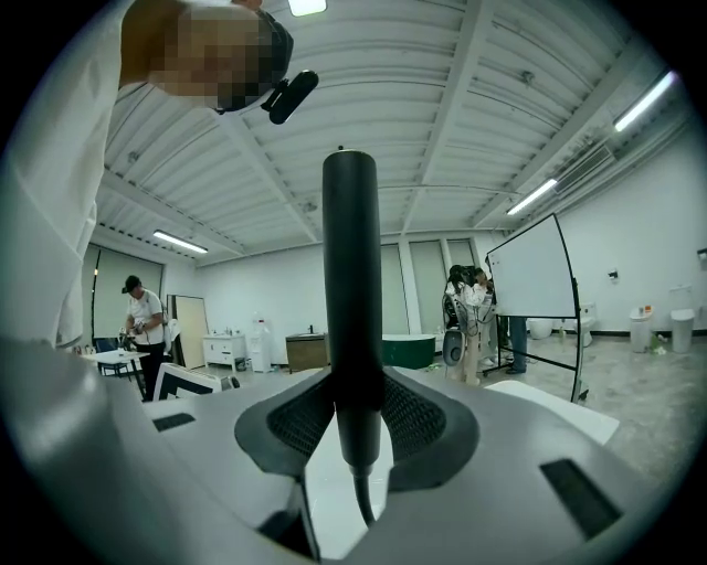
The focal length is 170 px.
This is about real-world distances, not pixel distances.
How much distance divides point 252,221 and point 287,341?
126.49 inches

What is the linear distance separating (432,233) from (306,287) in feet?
13.50

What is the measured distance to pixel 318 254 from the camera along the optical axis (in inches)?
190.32

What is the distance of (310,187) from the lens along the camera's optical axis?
2.94 meters

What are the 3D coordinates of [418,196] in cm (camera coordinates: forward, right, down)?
(308.8, 130.3, -175.9)

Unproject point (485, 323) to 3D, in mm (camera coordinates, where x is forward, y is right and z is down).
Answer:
(2755, 2586, 822)

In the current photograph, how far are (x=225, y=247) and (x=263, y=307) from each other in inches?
83.88

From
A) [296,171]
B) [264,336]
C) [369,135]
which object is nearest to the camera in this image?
[369,135]

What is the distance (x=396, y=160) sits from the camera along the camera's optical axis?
2.40 metres

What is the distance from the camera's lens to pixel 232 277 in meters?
4.88

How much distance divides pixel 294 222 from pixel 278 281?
1.85 metres

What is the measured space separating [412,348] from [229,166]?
16.441 ft

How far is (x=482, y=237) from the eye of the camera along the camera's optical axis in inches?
178.74

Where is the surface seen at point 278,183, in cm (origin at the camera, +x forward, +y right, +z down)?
(254.6, -133.6, -174.6)

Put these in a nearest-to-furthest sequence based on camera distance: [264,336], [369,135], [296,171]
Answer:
[369,135], [296,171], [264,336]

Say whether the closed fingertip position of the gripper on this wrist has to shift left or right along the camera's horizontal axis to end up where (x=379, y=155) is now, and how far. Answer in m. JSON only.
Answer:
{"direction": "right", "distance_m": 0.407}

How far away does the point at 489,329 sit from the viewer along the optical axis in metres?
2.83

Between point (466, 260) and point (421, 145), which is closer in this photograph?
point (421, 145)

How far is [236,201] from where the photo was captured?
9.554 ft

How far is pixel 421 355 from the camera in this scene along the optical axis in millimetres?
3472

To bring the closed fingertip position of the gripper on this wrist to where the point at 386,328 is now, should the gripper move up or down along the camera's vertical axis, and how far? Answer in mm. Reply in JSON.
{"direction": "down", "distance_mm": 1248}

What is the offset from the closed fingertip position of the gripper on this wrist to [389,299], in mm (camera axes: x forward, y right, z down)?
(4588, 1000, 441)

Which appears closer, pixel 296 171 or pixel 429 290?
pixel 296 171

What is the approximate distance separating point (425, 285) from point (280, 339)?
455.2 cm

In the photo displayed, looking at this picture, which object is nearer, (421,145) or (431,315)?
(421,145)

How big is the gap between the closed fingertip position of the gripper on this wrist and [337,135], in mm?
2792

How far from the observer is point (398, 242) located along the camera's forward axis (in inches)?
187.12
